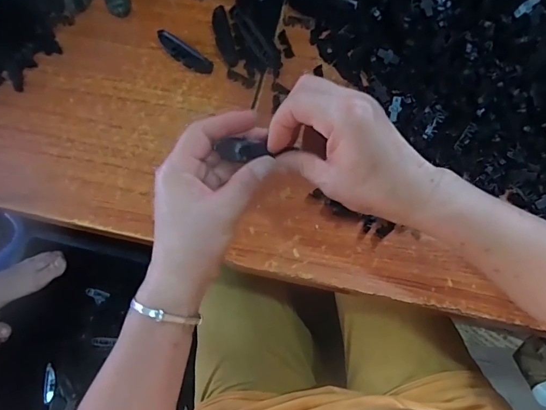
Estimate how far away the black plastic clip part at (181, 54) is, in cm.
47.3
